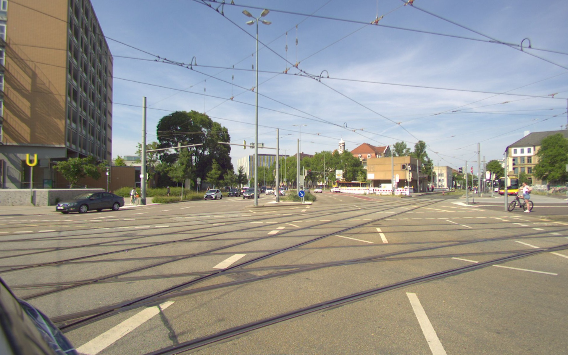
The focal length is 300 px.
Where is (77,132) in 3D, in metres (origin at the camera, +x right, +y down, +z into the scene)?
(-35.74, -7.59, 52.21)

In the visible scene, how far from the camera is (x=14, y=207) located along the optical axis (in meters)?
25.2

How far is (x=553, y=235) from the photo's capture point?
8.74m

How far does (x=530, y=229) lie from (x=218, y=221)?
37.2ft

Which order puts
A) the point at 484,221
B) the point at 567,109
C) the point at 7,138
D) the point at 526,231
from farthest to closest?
the point at 7,138
the point at 567,109
the point at 484,221
the point at 526,231

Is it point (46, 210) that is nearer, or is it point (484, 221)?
point (484, 221)

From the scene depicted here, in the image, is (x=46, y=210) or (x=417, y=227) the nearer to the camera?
(x=417, y=227)

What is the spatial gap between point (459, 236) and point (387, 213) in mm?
7880

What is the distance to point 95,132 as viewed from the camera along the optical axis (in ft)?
214

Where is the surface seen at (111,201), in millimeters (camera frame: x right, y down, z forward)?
(-12687, 1824, 22204)

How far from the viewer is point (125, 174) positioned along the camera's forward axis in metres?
52.4

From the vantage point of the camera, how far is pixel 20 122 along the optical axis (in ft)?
142

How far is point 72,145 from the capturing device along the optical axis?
5026cm

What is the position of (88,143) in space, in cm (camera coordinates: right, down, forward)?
(-3949, -666, 6115)

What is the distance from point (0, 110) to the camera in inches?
1672

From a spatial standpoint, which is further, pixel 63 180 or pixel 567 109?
pixel 63 180

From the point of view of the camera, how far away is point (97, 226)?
11.5 m

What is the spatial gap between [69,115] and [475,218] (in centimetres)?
5712

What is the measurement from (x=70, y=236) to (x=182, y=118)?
209 ft

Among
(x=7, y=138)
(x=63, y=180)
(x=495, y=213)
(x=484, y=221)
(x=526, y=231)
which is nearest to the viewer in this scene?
(x=526, y=231)

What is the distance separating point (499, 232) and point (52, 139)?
2159 inches

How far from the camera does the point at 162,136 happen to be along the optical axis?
7036cm

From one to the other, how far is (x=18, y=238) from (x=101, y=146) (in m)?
72.4
